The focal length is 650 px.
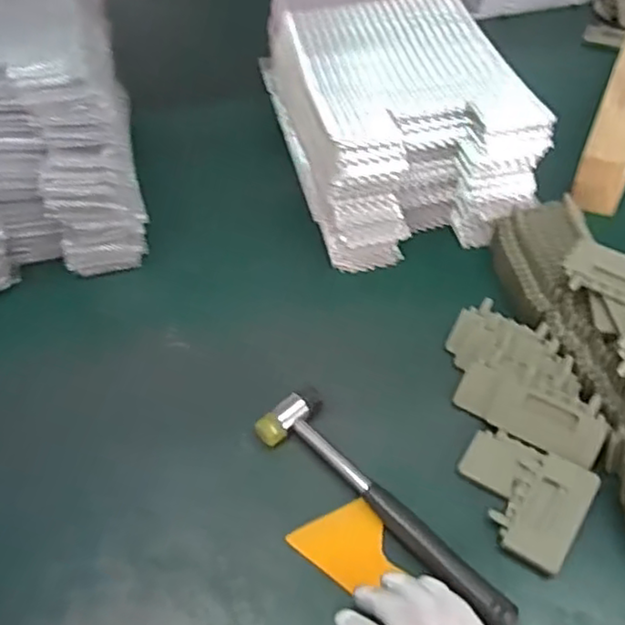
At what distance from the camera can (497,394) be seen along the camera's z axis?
54.9 centimetres

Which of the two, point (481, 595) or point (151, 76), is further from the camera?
point (151, 76)

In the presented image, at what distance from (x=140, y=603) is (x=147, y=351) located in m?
0.23

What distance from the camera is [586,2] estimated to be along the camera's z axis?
1.01 m

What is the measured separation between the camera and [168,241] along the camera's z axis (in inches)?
28.22

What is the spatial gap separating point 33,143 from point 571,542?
56.1 centimetres

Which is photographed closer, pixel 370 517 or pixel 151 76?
pixel 370 517

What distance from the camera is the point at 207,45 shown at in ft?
3.40

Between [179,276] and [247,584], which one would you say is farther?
[179,276]

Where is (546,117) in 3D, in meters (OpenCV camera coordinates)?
(0.210, -0.175, 0.608)

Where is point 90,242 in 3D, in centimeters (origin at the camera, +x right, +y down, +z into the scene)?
(-22.9, -7.2, 66.6)

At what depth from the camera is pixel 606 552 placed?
0.49 meters

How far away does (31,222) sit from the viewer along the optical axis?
0.65m

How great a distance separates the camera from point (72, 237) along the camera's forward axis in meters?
0.66

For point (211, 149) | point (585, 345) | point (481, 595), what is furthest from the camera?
point (211, 149)

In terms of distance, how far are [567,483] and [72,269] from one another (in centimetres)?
51.0

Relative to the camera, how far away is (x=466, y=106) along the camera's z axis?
2.026 ft

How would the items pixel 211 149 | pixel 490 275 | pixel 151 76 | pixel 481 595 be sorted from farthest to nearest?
pixel 151 76
pixel 211 149
pixel 490 275
pixel 481 595

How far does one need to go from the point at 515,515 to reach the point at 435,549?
0.07 metres

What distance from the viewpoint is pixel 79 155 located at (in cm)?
59.9

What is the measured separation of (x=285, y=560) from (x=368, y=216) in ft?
1.08

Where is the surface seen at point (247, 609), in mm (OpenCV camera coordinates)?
(-48, 217, 469)

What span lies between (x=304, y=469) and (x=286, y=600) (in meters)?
0.10
